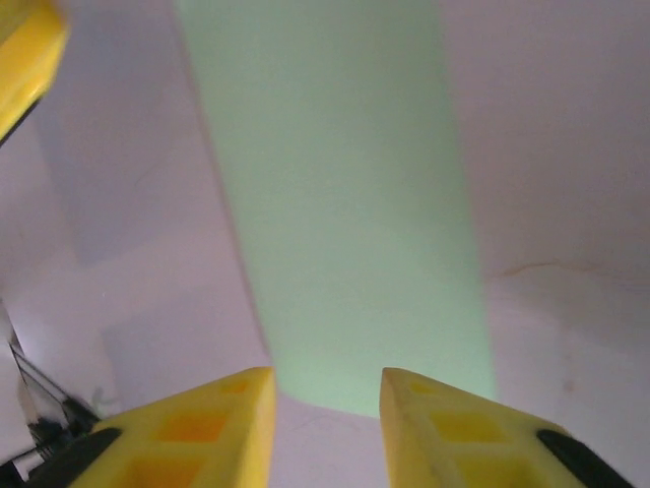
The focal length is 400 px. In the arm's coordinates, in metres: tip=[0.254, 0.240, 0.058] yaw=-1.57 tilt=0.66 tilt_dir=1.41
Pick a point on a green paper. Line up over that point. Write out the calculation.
Green paper: at (326, 101)
Going straight down, the gripper lands at: (415, 308)
Offset right in the image ≈ -0.035 m
Offset up in the image ≈ 0.062 m
Image right, in the arm's axes = (cos(yaw), sin(yaw)) = (cos(-1.57), sin(-1.57)) = (0.001, -1.000)
Image up, in the arm's axes = (-sin(yaw), cos(yaw)) = (1.000, 0.001)
Move = offset right × image right + offset up × image up = -0.035 × (0.001, -1.000) + 0.062 × (1.000, 0.001) = (0.062, 0.035) m
Target = tip + move = (0.254, 0.240) + (0.062, 0.035) = (0.316, 0.275) m
Length of the move = √(0.062² + 0.035²) = 0.071 m
Lined up before moving (within 0.02 m)? 0.071 ≥ 0.02, so no
